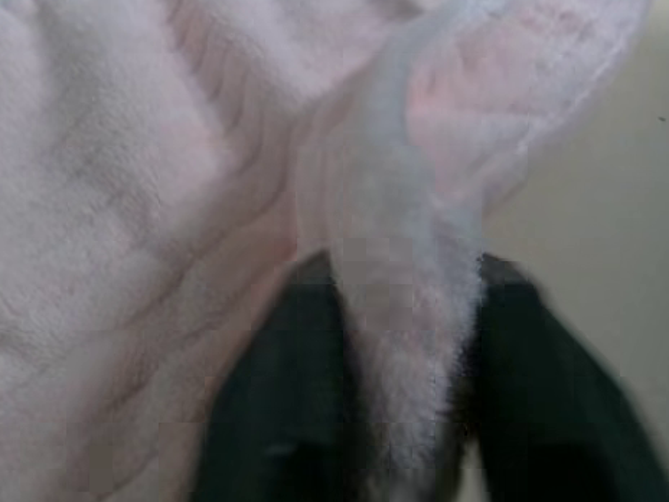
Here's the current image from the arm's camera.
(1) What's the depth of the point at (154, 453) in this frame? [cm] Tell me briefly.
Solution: Depth: 9.6 cm.
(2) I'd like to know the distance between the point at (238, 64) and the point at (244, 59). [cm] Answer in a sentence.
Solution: They're about 0.3 cm apart.
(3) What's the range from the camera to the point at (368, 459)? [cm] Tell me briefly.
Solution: Looks like 6.3 cm.
